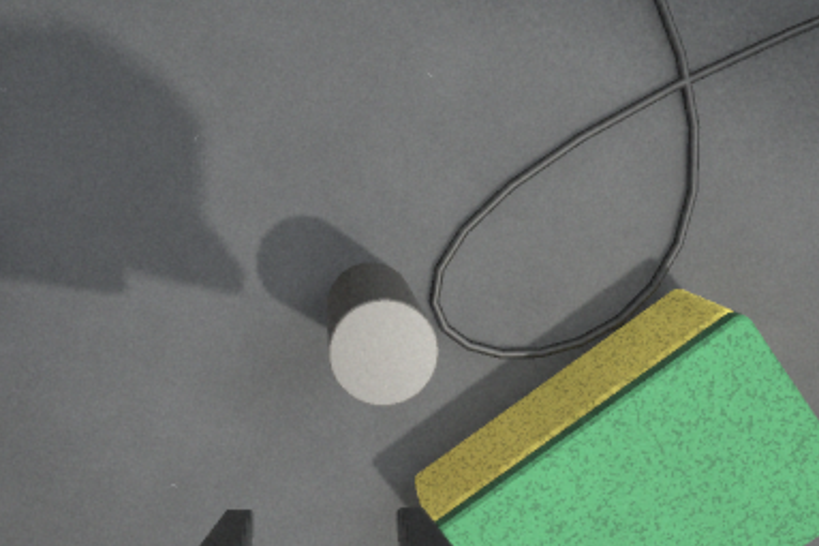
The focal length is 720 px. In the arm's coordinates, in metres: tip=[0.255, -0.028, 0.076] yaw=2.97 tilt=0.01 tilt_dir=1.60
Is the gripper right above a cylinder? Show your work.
Cylinder: pixel (379, 337)
Where the gripper would land: (324, 358)
Gap right in the image ~ 0.014 m
Gap up in the image ~ 0.022 m
Image right, in the arm's axes = (cos(yaw), sin(yaw)) = (cos(2.97), sin(2.97)) = (-0.985, 0.171)
Image up, in the arm's axes = (-sin(yaw), cos(yaw)) = (-0.171, -0.985)
Move = gap right * image right + gap up * image up = 0.014 * (-0.985, 0.171) + 0.022 * (-0.171, -0.985) = (-0.018, -0.019) m
Goal = tip + move = (0.255, -0.028) + (-0.018, -0.019) = (0.237, -0.047) m
Length of the move = sqrt((-0.018)**2 + (-0.019)**2) = 0.026 m
Lined up (within 0.02 m)? 0.026 >= 0.02, so no
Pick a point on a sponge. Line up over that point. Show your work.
Sponge: pixel (640, 487)
Where the gripper would land: (324, 358)
Gap right in the image ~ 0.088 m
Gap up in the image ~ -0.026 m
Image right, in the arm's axes = (cos(yaw), sin(yaw)) = (cos(2.97), sin(2.97)) = (-0.985, 0.171)
Image up, in the arm's axes = (-sin(yaw), cos(yaw)) = (-0.171, -0.985)
Move = gap right * image right + gap up * image up = 0.088 * (-0.985, 0.171) + (-0.026) * (-0.171, -0.985) = (-0.082, 0.041) m
Goal = tip + move = (0.255, -0.028) + (-0.082, 0.041) = (0.173, 0.013) m
Length of the move = sqrt((-0.082)**2 + 0.041**2) = 0.092 m
Already lined up (within 0.02 m)? 0.092 >= 0.02, so no
